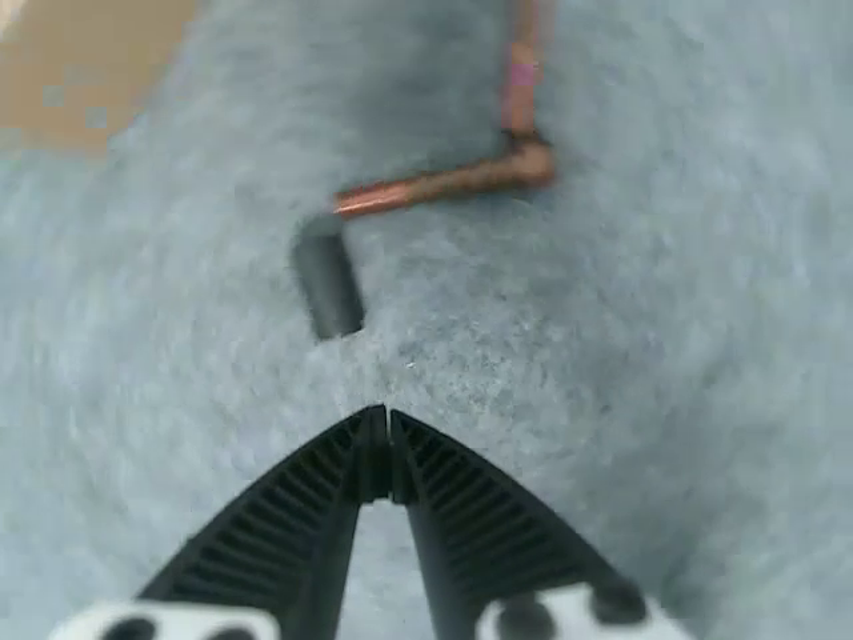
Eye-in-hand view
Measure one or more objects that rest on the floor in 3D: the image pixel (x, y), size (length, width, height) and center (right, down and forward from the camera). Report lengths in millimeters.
1. black rubber cylinder: [323, 266], [42, 18, 16], [-33, -16, 209] mm

